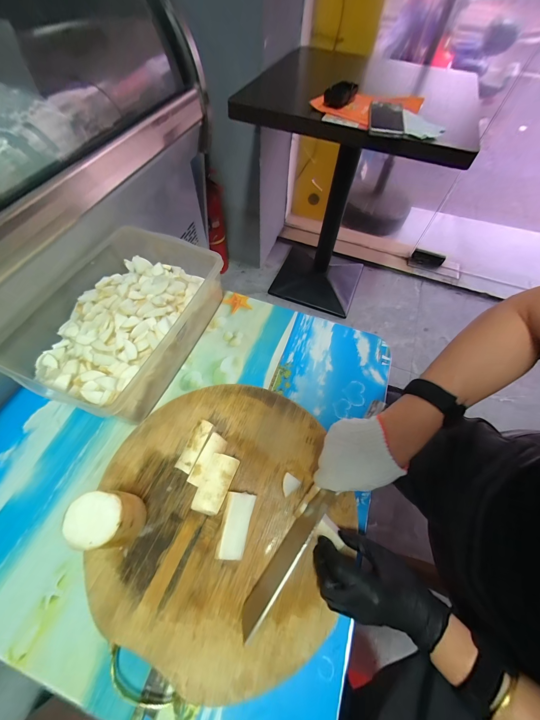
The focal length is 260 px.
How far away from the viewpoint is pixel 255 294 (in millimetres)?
1302

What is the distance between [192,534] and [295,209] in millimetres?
1844

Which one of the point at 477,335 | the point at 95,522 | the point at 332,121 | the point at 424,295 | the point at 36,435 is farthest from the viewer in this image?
the point at 424,295

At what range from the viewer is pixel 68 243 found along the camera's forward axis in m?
0.53

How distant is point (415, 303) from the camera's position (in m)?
1.30

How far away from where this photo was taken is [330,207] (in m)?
1.14

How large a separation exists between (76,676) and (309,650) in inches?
11.47

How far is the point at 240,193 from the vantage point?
3.578ft

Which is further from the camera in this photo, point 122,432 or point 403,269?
point 403,269

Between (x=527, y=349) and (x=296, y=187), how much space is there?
1.60 meters

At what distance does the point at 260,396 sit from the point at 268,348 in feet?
0.40

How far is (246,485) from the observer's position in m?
0.41

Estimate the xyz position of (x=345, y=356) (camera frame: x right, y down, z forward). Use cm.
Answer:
(16.3, -0.7, 55.7)

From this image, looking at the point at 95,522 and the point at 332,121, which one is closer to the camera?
the point at 95,522

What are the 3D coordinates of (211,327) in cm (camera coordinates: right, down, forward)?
(-13.1, -7.3, 57.6)

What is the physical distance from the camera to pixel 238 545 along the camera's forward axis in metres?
0.35

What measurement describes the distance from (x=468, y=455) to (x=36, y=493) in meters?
0.72

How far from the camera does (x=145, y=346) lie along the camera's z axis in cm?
44.8

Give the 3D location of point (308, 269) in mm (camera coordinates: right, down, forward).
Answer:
(202, -476, 1357)

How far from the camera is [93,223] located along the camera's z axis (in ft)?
1.85

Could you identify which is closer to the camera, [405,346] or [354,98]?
[354,98]

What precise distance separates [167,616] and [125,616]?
0.05 metres

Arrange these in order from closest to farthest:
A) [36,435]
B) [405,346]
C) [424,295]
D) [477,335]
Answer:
[477,335], [36,435], [405,346], [424,295]
